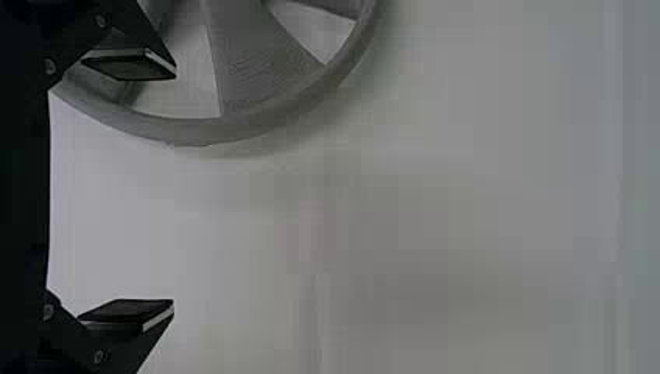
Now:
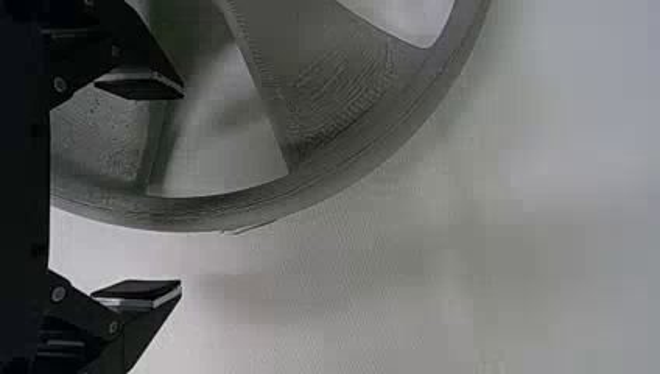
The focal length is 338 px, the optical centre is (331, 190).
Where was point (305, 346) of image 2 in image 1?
[208, 230]
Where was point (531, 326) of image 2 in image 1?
[355, 248]
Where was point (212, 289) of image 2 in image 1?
[153, 179]
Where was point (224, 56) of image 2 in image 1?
[199, 26]
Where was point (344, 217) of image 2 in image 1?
[255, 153]
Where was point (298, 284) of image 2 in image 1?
[213, 189]
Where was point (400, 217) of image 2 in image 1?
[291, 162]
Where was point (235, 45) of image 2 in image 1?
[208, 21]
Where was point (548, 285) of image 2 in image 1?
[372, 226]
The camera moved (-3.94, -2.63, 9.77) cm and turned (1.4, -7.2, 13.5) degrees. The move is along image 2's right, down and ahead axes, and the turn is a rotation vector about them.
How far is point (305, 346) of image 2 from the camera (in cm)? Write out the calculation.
In image 1: (208, 230)
Lens distortion: small
Corrected for the turn = (208, 230) rotated by (-1.4, 7.2, -13.5) degrees = (267, 259)
Parallax in y = 259 − 346 = -87 px
Pixels from centre = 259 − 190 = 69 px
Depth = (focal length × move down − pixels from centre × move ahead) ÷ parallax = (338 × (-2.63) − 69 × 9.77) ÷ (-87) = (-888.94 − 674.13) ÷ (-87) = -1563.07 ÷ (-87) = 18.0 cm
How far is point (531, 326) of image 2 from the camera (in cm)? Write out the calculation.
In image 1: (355, 248)
Lens distortion: small
Corrected for the turn = (355, 248) rotated by (-1.4, 7.2, -13.5) degrees = (412, 245)
Parallax in x = 412 − 531 = -119 px
Pixels from centre = 412 − 331 = 81 px
Depth = (focal length × move right − pixels from centre × move ahead) ÷ parallax = (338 × (-3.94) − 81 × 9.77) ÷ (-119) = (-1331.72 − 791.37) ÷ (-119) = -2123.09 ÷ (-119) = 17.8 cm
